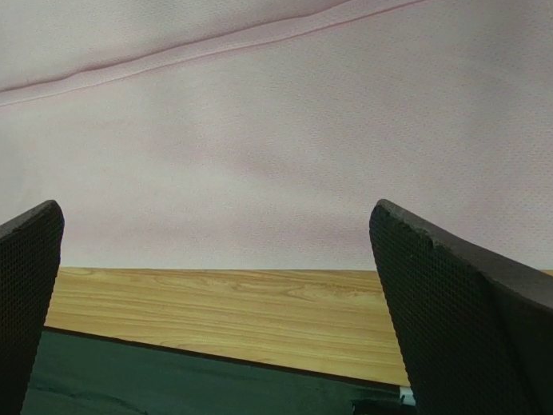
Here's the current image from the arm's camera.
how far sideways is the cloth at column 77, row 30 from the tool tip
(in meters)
left: 0.069 m
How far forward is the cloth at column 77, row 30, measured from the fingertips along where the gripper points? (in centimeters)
11.8 cm
